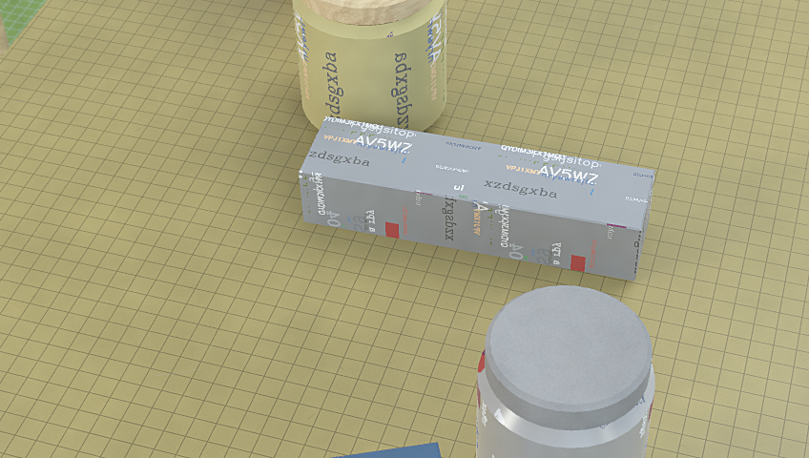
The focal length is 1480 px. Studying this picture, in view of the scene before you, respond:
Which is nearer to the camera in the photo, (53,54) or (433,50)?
(433,50)

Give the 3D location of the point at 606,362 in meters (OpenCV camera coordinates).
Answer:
(0.076, 0.050, 0.553)

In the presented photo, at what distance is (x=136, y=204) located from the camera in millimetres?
824

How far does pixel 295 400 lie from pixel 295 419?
0.012 meters

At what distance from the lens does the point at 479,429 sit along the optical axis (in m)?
0.587

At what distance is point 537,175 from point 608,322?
21.9 centimetres

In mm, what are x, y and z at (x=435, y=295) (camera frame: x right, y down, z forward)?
(16, 35, 770)

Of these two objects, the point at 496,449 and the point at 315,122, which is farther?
the point at 315,122

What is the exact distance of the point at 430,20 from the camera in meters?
0.805

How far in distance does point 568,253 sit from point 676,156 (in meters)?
0.113

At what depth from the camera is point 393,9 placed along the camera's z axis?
78.7 centimetres

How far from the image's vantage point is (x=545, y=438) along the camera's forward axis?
552 millimetres

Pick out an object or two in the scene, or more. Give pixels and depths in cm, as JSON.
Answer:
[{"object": "jar", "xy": [565, 378], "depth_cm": 54.8}]

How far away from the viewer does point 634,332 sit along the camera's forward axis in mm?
563

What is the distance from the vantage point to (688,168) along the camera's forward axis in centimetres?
83.4

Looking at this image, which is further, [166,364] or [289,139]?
[289,139]

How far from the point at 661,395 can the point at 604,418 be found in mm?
181

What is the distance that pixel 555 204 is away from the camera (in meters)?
0.760
